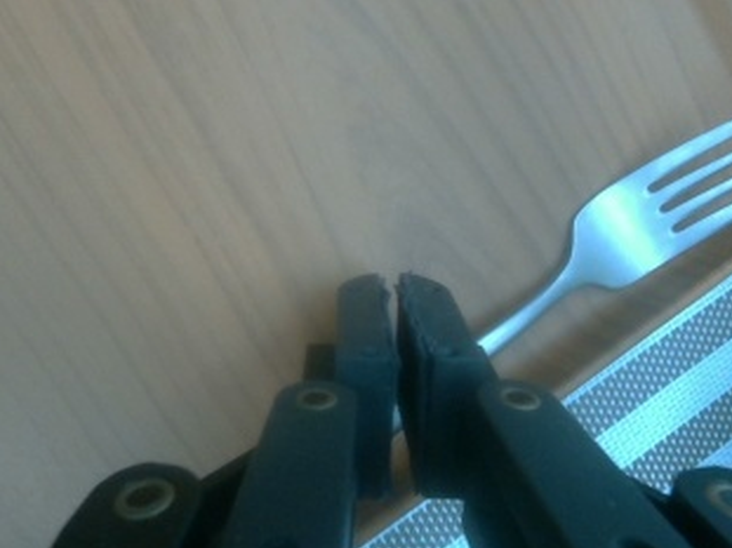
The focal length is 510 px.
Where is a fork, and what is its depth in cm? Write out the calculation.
Location: (636, 226)
Endpoints: (637, 169), (684, 251)
Size in pixels = sqrt((684 - 637)^2 + (251 - 169)^2) = 95 px
Physical size: about 2.5 cm
Distance = focal length * physical size / size in pixels = 510 * 2.5 / 95 = 13.4 cm
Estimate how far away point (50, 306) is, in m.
0.11
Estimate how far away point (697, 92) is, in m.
0.14
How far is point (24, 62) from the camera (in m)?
0.11
